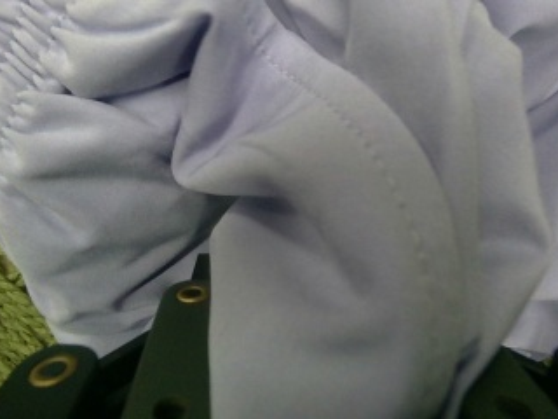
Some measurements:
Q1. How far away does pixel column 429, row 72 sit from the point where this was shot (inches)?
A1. 2.8

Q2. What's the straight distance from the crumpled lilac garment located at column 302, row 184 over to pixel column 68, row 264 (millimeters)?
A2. 63

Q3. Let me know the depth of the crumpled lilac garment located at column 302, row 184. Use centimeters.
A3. 6.3

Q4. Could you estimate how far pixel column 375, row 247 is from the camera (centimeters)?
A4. 6.2

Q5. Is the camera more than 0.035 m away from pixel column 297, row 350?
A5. yes

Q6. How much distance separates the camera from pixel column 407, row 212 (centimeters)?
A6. 6.2

